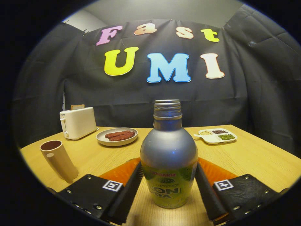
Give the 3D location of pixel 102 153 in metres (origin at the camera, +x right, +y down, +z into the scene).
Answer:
(-0.170, 0.152, 0.315)

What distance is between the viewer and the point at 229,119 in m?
0.646

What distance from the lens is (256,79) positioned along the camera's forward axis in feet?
1.500

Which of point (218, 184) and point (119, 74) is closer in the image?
point (218, 184)

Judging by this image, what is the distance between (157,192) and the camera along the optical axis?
9.9 centimetres

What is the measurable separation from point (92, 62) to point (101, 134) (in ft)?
2.649

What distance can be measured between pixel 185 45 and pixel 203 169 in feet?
3.159

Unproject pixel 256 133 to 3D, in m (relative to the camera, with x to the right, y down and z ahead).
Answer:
(0.746, 0.169, 0.473)

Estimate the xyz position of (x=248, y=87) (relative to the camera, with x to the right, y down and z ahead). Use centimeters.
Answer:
(75.5, -24.3, 56.2)

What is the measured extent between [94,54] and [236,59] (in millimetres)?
1334

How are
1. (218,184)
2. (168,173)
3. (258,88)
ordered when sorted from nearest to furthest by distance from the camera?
1. (218,184)
2. (168,173)
3. (258,88)

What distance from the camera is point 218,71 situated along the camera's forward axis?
0.665 m

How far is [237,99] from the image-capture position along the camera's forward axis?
2.044 ft

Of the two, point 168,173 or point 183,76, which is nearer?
point 168,173

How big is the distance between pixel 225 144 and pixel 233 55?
3.034ft

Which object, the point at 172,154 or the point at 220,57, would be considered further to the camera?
the point at 220,57

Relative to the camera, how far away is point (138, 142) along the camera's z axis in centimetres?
40.3

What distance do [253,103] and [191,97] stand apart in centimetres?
50.8

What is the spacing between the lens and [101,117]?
0.806 meters

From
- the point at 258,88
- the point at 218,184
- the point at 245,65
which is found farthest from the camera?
the point at 245,65

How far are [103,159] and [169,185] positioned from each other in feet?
0.840

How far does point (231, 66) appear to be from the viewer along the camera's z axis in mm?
634

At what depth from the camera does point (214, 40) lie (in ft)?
2.116
